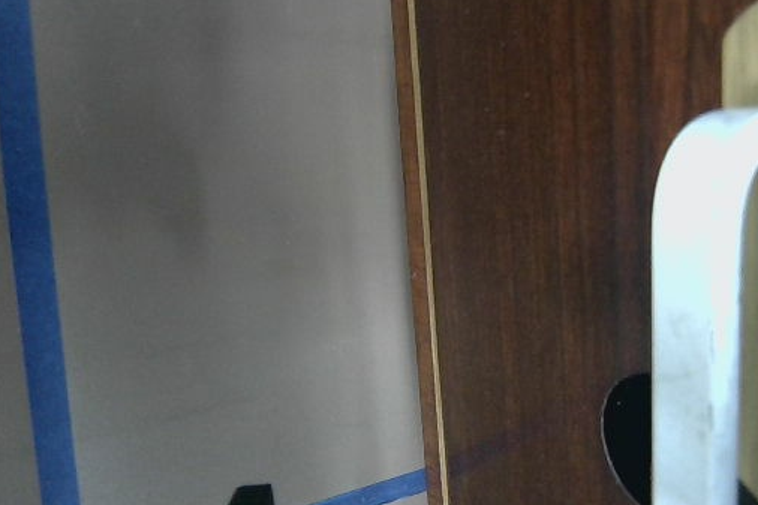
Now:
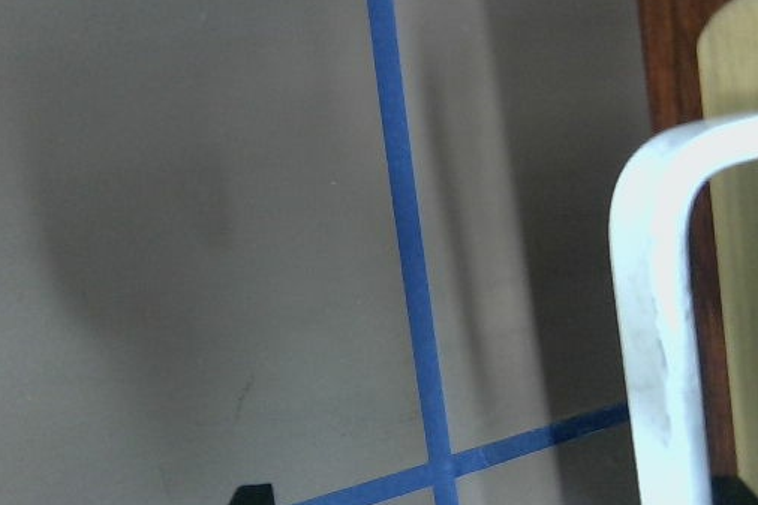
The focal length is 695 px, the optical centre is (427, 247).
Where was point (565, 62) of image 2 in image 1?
[279, 83]
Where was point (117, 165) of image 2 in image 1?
out of view
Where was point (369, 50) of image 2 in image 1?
out of view
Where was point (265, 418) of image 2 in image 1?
out of view
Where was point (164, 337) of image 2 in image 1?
out of view
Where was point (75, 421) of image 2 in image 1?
out of view
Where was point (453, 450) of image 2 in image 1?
out of view
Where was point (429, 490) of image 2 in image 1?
out of view
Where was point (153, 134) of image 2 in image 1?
out of view
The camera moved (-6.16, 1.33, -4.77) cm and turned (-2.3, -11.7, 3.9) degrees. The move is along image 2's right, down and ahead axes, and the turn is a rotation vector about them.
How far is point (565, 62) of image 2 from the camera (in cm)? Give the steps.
Same point in image 1: (279, 83)
Lens distortion: small
Without the rotation = (279, 83) rotated by (2.3, 11.7, -3.9) degrees = (411, 63)
Parallax in x = 411 - 565 = -154 px
Pixels from centre = 411 - 427 = -16 px
Depth = (focal length · move right - pixels from centre · move ahead) / parallax = (695 · (-6.16) - (-16) · (-4.77)) / (-154) = (-4281.2 - 76.32) / (-154) = -4357.52 / (-154) = 28.3 cm
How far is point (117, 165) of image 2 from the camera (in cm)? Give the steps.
Same point in image 1: out of view, so can't triangulate
Depth by eye ≈ 22.3 cm
